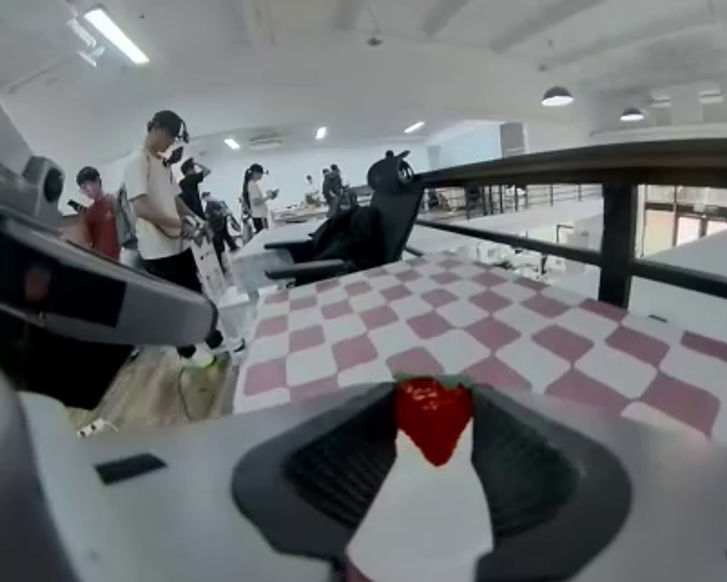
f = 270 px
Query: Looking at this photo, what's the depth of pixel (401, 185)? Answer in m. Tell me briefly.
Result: It's roughly 1.00 m from the lens.
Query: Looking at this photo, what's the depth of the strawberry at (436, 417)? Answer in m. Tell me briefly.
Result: It's roughly 0.10 m from the lens.
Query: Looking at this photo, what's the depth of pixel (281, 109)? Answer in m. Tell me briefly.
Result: It's roughly 3.40 m from the lens.
